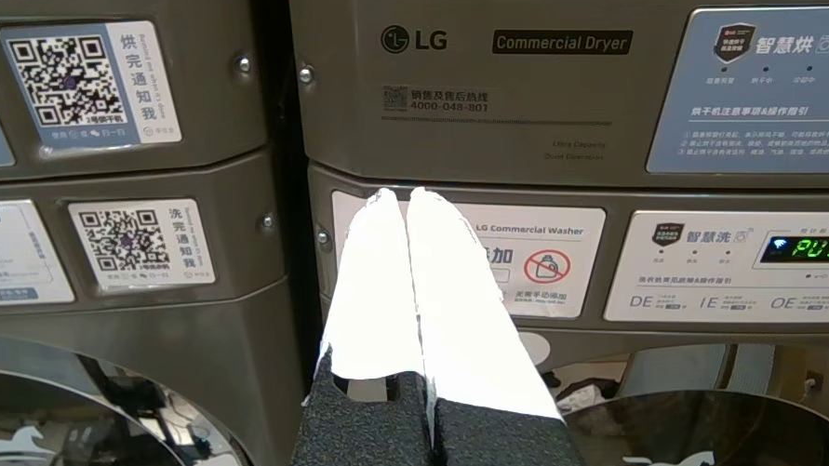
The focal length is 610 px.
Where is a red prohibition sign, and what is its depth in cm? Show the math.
Position in the image: (548, 272)
Endpoints: (525, 266), (570, 266)
Size in the image = 570 - 525 = 45 px
Physical size ~ 3.4 cm
Depth = focal length * physical size / size in the image = 610 * 3.4 / 45 = 46.1 cm
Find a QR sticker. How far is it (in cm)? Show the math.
Position in the image: (64, 65)
Endpoints: (22, 84), (115, 78)
Size in the image = sqrt((115 - 22)**2 + (84 - 78)**2) = 93 px
Physical size ~ 6.3 cm
Depth = focal length * physical size / size in the image = 610 * 6.3 / 93 = 41.3 cm
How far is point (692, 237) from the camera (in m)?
0.437
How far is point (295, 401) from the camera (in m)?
0.661
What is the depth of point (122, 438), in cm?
68.0
